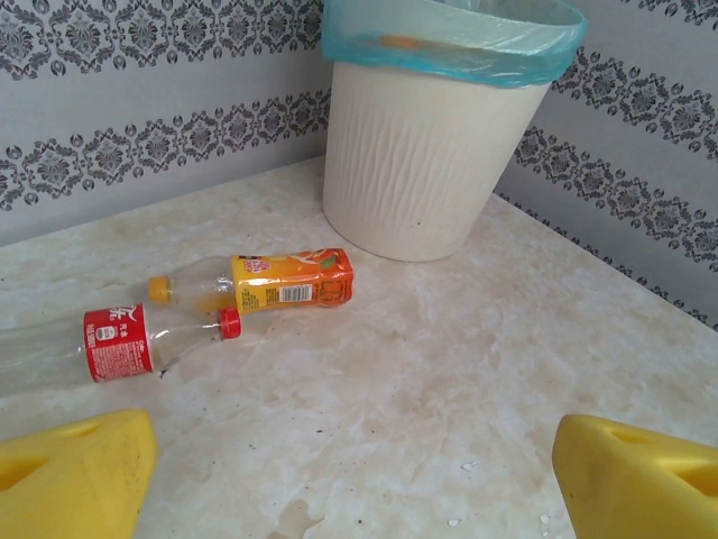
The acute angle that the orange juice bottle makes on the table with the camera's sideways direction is 6°.
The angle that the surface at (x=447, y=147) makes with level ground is 85°.
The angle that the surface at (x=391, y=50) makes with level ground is 85°.
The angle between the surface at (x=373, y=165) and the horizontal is 85°.
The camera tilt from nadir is 49°.
